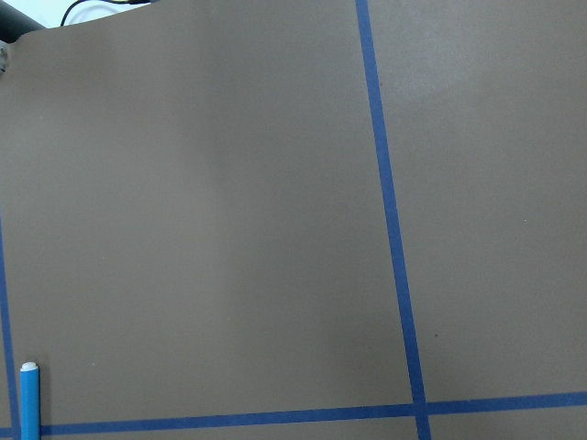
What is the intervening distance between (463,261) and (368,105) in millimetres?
152

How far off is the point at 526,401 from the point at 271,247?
236mm

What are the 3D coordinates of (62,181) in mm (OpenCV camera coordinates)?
(-232, -38, 426)

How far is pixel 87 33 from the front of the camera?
0.427 metres

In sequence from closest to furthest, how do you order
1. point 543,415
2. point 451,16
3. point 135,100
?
point 543,415, point 451,16, point 135,100

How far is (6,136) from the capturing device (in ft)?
1.453

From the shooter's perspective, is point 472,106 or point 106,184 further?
point 106,184

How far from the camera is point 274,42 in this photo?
38.4 centimetres

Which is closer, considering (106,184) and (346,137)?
(346,137)

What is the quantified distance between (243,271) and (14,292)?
248 millimetres

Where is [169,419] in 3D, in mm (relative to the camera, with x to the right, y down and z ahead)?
(-114, 185, 388)

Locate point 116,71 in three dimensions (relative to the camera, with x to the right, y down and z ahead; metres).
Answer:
(-0.176, -0.145, 0.418)

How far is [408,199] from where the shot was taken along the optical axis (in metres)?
0.352

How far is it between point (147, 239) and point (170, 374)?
12.7cm

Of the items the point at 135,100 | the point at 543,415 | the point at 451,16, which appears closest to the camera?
the point at 543,415

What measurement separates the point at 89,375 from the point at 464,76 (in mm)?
436

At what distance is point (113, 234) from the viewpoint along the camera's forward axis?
1.347 feet

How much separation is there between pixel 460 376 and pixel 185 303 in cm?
24.3

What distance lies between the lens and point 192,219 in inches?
15.48

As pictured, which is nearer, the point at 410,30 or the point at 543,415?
the point at 543,415

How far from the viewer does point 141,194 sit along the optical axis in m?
0.406

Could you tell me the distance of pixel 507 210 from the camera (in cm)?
33.5

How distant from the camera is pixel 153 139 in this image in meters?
0.406
